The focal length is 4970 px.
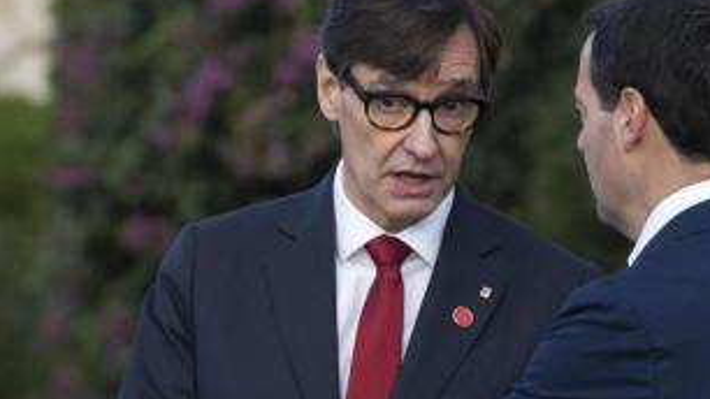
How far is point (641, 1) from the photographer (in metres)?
6.60

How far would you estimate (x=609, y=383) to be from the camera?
6415mm

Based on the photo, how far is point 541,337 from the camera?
718 centimetres

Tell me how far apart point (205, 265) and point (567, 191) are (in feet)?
30.5

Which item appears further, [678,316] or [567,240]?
[567,240]

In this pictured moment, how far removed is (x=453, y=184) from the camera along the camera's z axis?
7.41m

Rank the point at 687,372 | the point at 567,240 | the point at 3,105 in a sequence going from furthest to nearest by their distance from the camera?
the point at 3,105 → the point at 567,240 → the point at 687,372

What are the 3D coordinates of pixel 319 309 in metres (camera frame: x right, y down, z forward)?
(-0.05, 0.16, 7.30)

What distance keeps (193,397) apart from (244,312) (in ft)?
0.51

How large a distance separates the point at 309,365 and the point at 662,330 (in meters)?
0.95

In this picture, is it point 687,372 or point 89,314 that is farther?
point 89,314

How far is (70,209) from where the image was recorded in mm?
21874

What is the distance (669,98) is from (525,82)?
43.5 feet

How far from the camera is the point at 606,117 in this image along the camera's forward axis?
6.62 meters

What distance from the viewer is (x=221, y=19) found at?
66.4 ft

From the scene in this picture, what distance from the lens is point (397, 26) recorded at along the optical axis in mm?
7079

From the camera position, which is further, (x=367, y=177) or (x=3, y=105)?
(x=3, y=105)

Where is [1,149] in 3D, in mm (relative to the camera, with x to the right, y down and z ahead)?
(-2023, -285, 28463)

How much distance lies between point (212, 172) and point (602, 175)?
14.2 meters

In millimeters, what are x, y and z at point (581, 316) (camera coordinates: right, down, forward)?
(296, 154, 6510)

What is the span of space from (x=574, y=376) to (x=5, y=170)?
22023 mm

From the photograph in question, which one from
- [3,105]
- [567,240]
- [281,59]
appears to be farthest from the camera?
[3,105]

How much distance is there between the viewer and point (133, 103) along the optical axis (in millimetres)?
21264
